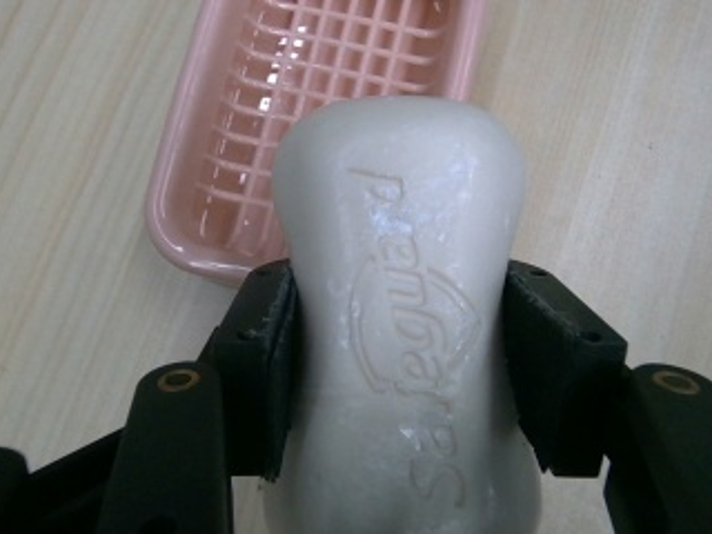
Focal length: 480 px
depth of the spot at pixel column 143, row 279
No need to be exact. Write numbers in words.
seventeen centimetres
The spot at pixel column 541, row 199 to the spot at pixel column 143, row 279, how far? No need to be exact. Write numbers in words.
fourteen centimetres
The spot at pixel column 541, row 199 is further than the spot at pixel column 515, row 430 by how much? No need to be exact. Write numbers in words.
nine centimetres
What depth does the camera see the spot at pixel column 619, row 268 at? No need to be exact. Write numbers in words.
seventeen centimetres
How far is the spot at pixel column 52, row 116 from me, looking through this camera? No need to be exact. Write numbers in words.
eighteen centimetres
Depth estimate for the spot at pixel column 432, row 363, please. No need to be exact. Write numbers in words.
seven centimetres
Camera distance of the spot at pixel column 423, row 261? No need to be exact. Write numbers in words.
seven centimetres
